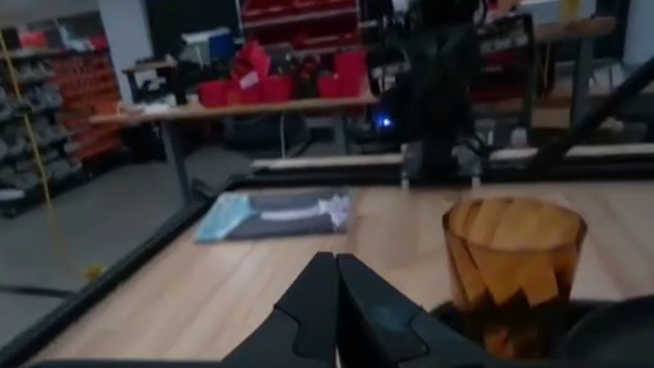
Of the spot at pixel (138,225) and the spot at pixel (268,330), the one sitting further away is the spot at pixel (138,225).
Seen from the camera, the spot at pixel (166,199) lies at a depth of 374 centimetres.
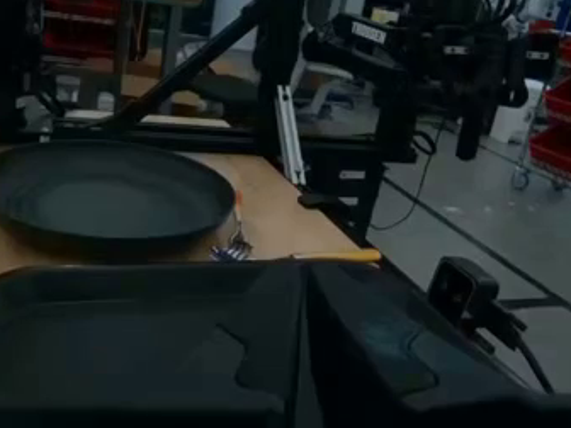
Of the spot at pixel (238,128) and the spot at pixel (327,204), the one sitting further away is the spot at pixel (238,128).
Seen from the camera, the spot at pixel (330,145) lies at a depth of 90 centimetres.
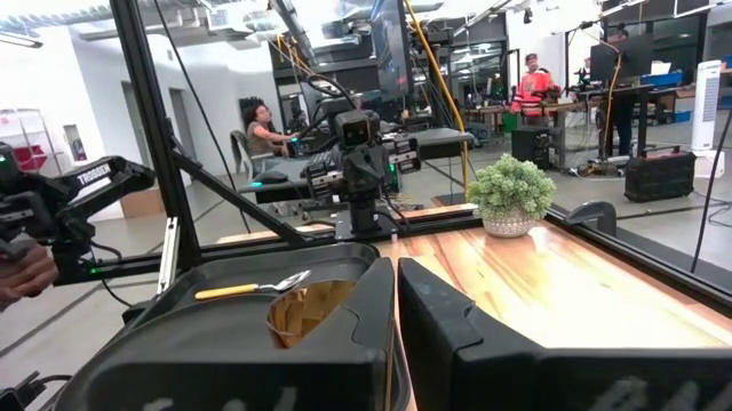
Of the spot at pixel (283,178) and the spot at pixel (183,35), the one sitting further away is the spot at pixel (183,35).
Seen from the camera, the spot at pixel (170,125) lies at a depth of 71 centimetres.
